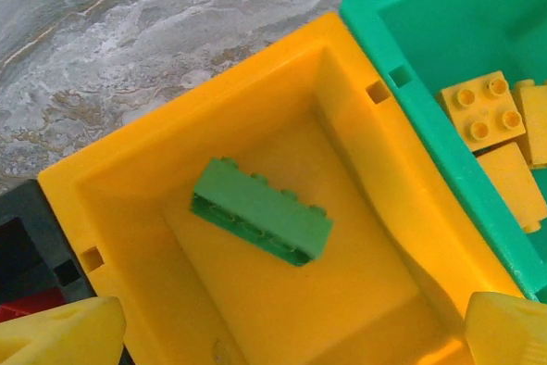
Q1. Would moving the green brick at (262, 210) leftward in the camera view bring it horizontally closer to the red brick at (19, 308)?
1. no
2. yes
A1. 2

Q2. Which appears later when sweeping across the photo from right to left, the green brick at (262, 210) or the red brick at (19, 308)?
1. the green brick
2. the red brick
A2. 2

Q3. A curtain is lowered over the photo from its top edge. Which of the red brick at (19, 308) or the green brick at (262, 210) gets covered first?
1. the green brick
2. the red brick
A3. 1

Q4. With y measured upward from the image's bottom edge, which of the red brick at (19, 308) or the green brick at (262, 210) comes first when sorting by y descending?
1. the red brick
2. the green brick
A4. 2

